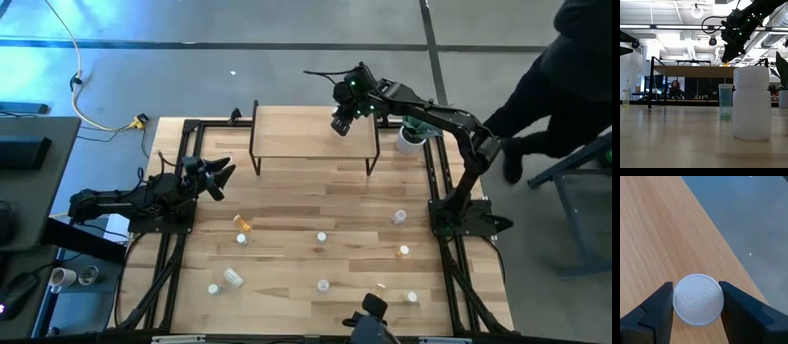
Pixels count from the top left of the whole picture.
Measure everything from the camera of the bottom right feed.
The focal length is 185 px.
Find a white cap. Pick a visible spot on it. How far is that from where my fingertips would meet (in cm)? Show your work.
Where the fingertips would meet: pixel (698, 289), depth ≈ 10.9 cm
White cap: pixel (698, 299), depth ≈ 9.3 cm
Forward = object depth - fingertip depth = 9.3 - 10.9 = -1.6 cm
Right of the fingertips ≈ -0.2 cm
Down from the fingertips ≈ 0.3 cm
Distance = √(forward² + right² + down²) = √((-1.6)² + (-0.2)² + 0.3²) = 1.6 cm
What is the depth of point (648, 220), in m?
0.17
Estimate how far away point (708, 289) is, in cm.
9.4
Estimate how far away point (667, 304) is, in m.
0.08
